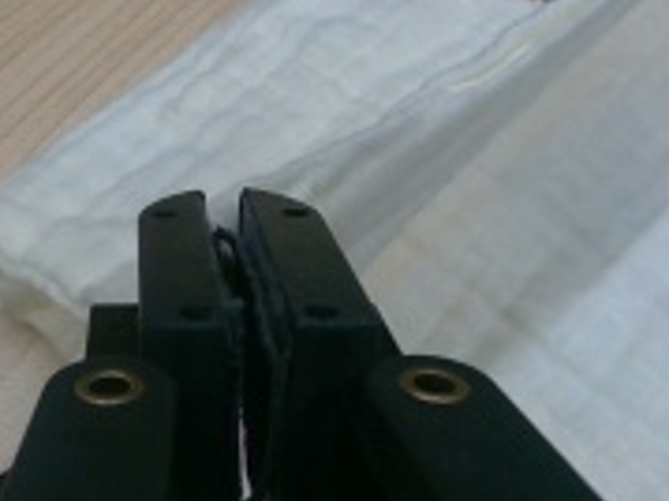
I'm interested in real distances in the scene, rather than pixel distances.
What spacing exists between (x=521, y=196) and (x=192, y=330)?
0.127 m

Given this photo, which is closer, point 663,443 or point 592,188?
point 663,443

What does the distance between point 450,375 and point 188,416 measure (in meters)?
0.026

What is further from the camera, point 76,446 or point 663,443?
point 663,443

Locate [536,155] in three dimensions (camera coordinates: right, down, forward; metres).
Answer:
(0.045, -0.022, 0.200)

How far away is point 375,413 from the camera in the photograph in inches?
2.95

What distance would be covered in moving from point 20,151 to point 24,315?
0.149ft

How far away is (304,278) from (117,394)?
2.7 centimetres

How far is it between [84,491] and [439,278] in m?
0.130

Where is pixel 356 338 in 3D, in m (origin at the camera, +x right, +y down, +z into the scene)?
(0.002, 0.009, 0.084)

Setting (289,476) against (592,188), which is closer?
(289,476)

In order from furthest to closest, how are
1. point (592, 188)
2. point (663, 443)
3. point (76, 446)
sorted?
1. point (592, 188)
2. point (663, 443)
3. point (76, 446)

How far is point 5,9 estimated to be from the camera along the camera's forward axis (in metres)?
0.205

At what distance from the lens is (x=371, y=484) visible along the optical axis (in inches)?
3.14

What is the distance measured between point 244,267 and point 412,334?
76mm

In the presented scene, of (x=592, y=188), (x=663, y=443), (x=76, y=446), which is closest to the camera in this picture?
(x=76, y=446)

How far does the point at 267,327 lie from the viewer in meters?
0.092

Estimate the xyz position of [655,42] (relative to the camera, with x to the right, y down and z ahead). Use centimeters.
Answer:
(7.6, -5.0, 21.8)

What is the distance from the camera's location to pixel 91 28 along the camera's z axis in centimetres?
20.5

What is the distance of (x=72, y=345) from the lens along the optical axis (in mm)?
155

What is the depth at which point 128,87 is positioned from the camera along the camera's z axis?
197 millimetres

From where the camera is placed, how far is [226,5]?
0.698 feet

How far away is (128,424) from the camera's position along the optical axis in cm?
6.9
